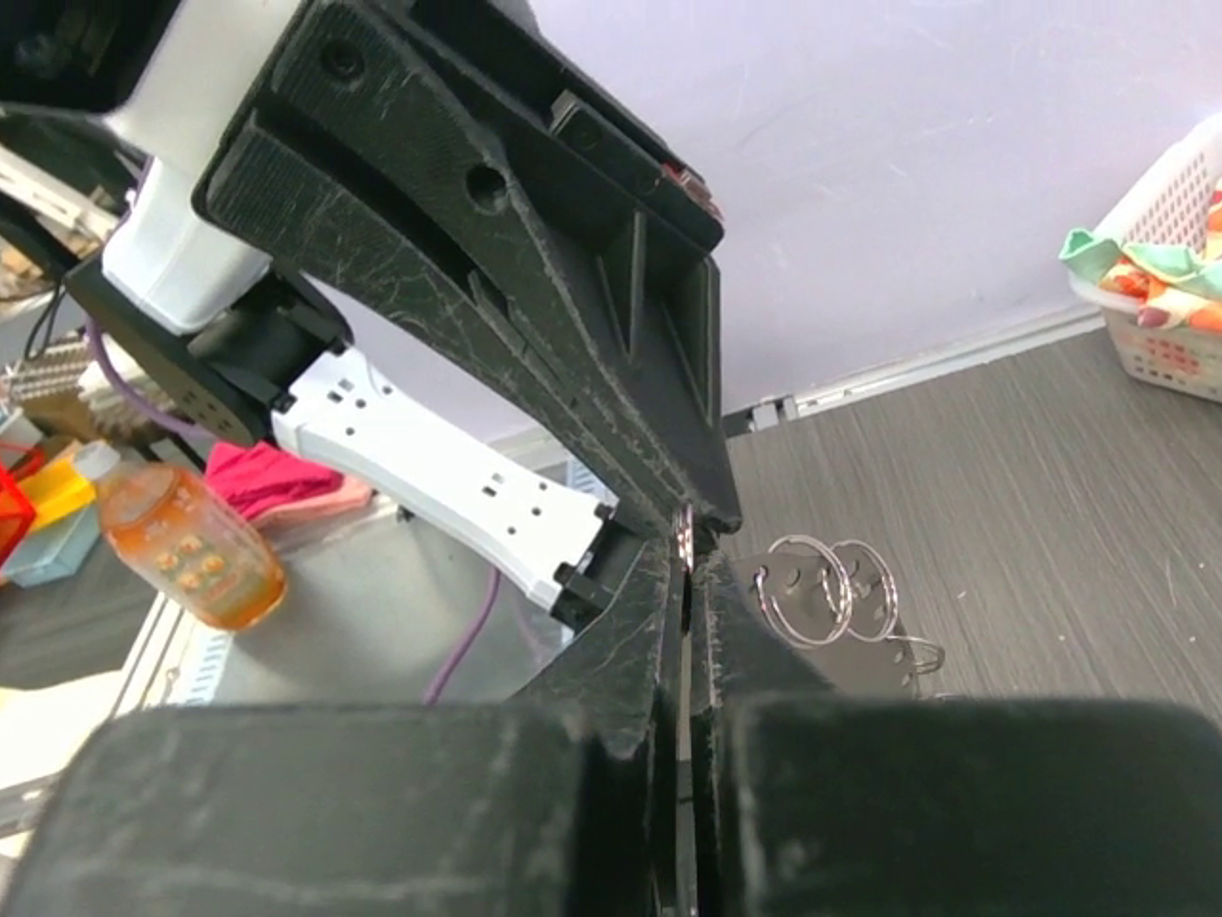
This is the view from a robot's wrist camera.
| the orange bottle @ [178, 535] tip-to-tip length | 0.204m |
